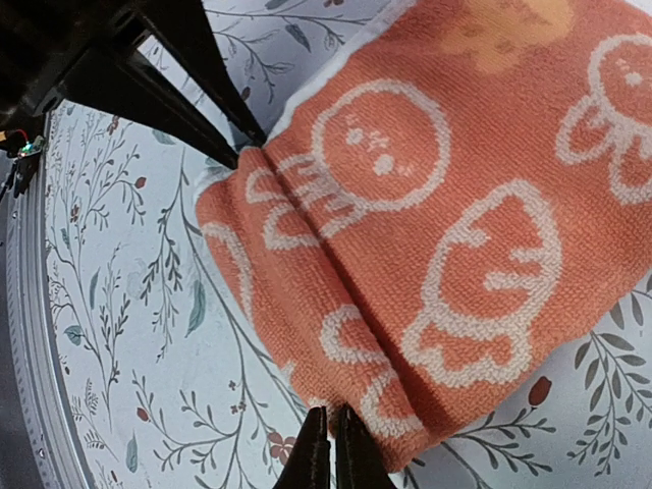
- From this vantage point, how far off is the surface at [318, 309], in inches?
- Roughly 3.6 in.
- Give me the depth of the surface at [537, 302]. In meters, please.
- I'd estimate 0.073 m.
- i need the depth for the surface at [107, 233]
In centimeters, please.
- Roughly 19.3 cm.
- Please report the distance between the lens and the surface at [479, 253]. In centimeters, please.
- Roughly 8.7 cm.
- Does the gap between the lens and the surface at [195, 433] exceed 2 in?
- yes
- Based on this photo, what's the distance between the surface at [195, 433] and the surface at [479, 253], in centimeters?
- roughly 14.2 cm
